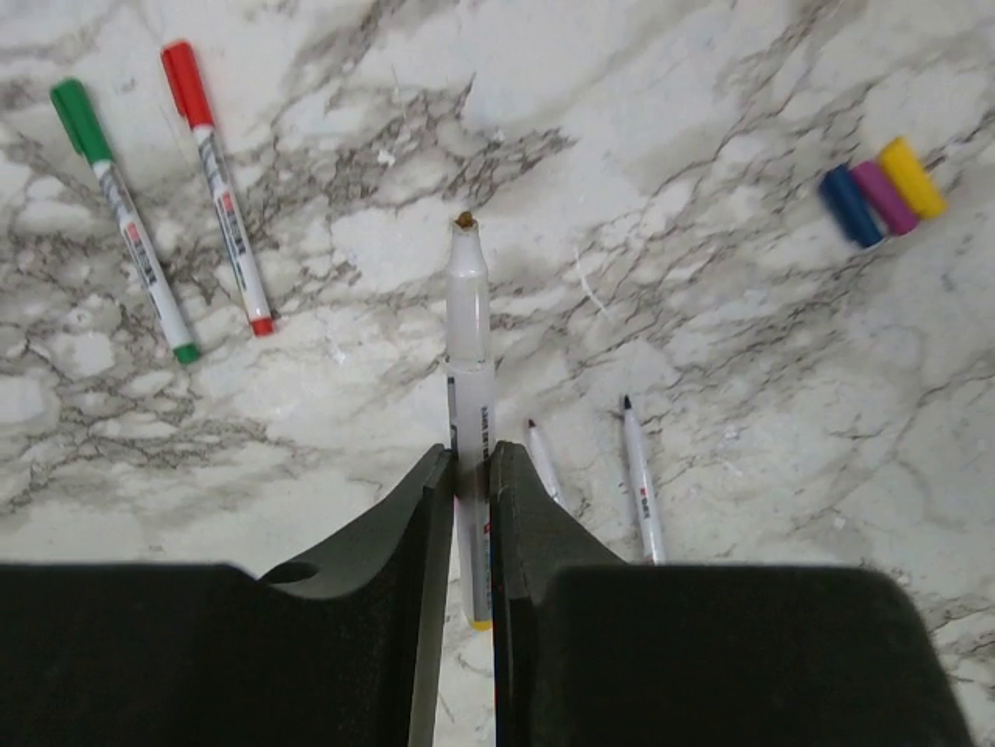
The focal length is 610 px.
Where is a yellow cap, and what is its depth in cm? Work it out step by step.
Pixel: (899, 162)
Opposite edges: (887, 146), (937, 216)
Size in pixels = sqrt((937 - 887)**2 + (216 - 146)**2) = 86 px
Actual size ~ 4.2 cm
Distance from the camera = focal length * actual size / size in pixels = 610 * 4.2 / 86 = 29.8 cm
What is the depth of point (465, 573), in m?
0.159
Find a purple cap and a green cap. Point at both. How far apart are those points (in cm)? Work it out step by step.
Purple cap: at (879, 190), depth ~ 29.0 cm
Green cap: at (70, 100), depth ~ 27.9 cm
Offset across the image ~ 38.3 cm
Depth offset = 29.0 - 27.9 = 1.1 cm
Straight-line distance = sqrt(offset across the image**2 + depth offset**2) = sqrt(38.3**2 + 1.1**2) = 38.3 cm
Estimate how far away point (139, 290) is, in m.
0.293
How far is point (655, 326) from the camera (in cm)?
30.0
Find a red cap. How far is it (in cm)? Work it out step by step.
Pixel: (178, 55)
Opposite edges: (174, 44), (198, 124)
Size in pixels = sqrt((198 - 174)**2 + (124 - 44)**2) = 84 px
Actual size ~ 3.8 cm
Distance from the camera = focal length * actual size / size in pixels = 610 * 3.8 / 84 = 27.6 cm
